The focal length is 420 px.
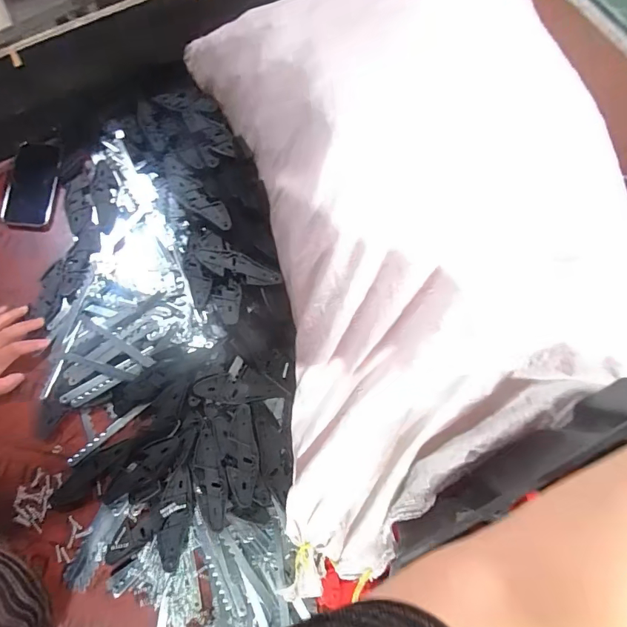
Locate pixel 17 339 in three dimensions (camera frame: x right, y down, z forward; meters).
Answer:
(-0.417, 0.037, 0.528)

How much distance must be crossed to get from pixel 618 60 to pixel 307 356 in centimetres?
61.3

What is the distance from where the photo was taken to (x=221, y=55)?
23.10 inches

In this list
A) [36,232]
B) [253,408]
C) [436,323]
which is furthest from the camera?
[36,232]

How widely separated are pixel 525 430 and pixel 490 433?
2.59 inches

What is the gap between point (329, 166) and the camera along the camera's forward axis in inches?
19.55

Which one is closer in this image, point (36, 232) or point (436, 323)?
point (436, 323)

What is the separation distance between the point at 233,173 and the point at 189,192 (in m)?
0.069

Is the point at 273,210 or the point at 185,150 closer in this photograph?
the point at 273,210

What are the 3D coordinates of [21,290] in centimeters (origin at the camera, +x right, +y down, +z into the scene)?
(-43.8, -3.5, 56.8)

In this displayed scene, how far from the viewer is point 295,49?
20.47 inches

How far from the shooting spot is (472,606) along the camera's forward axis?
199 millimetres

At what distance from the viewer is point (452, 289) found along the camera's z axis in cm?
48.2

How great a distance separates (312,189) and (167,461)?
15.28 inches

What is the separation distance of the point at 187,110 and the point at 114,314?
1.080 ft

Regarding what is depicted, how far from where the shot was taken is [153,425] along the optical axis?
533 millimetres

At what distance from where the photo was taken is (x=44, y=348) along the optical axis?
0.546 m

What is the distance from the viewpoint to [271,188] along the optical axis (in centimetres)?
56.2

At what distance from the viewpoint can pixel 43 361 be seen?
0.547m

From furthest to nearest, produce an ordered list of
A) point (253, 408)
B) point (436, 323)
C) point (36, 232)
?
point (36, 232) > point (253, 408) > point (436, 323)

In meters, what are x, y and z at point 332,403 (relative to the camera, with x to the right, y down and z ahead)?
(0.019, 0.110, 0.506)

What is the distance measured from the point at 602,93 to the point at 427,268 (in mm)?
443

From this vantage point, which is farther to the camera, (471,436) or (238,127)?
(238,127)
